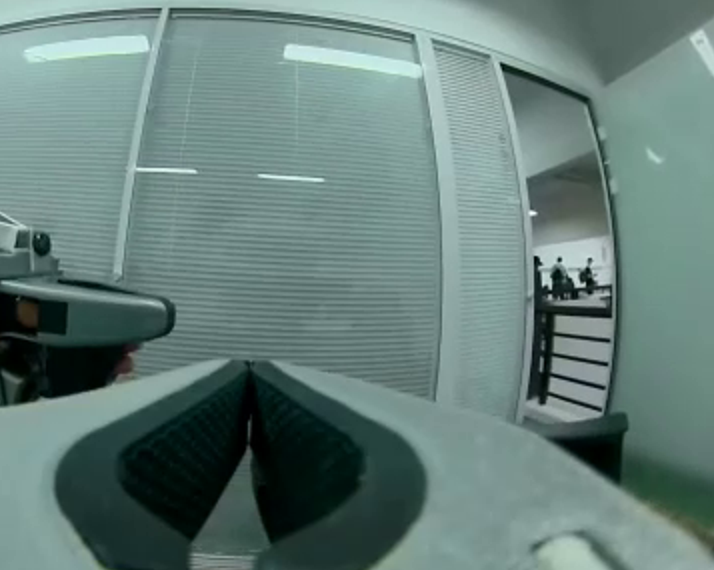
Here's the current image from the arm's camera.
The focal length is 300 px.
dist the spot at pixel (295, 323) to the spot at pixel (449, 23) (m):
1.799
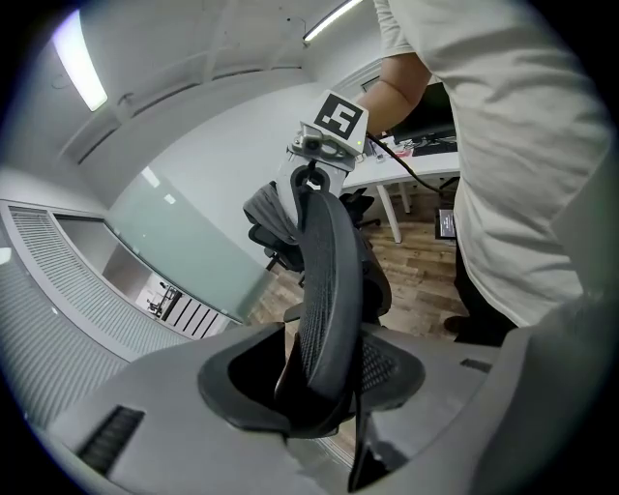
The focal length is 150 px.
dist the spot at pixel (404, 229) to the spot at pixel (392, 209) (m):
0.511
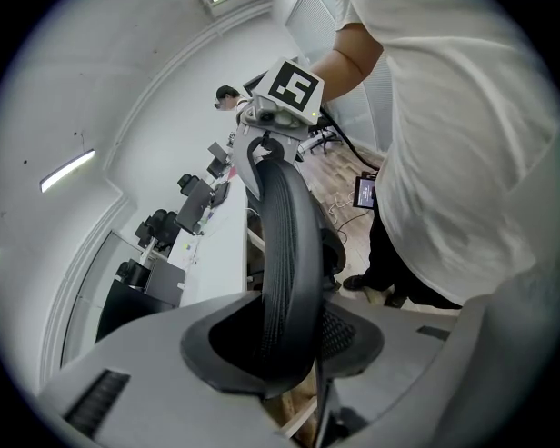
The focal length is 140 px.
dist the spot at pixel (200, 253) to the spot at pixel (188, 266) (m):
0.157
